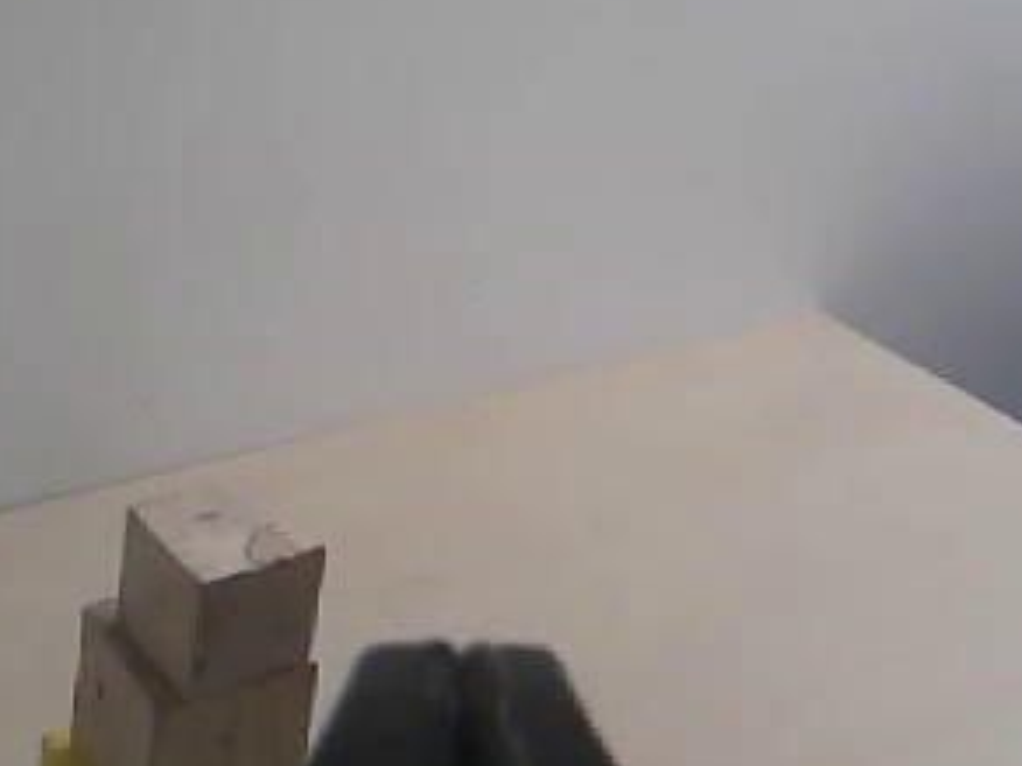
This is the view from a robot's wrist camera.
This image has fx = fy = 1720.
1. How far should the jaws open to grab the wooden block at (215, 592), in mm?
The physical width of the wooden block at (215, 592) comes out to 52 millimeters.
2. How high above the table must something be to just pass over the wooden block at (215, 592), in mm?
The top of the wooden block at (215, 592) is 225 millimeters above the table.
